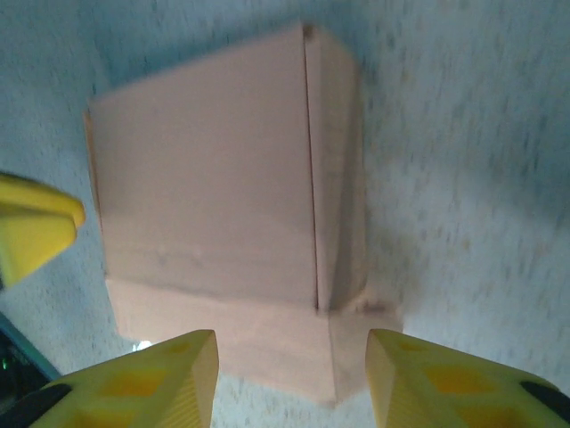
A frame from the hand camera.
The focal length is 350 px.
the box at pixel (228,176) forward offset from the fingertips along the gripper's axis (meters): 0.07
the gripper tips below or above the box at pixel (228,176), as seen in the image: below
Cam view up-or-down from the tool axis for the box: up
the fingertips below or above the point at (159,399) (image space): above
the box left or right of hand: left
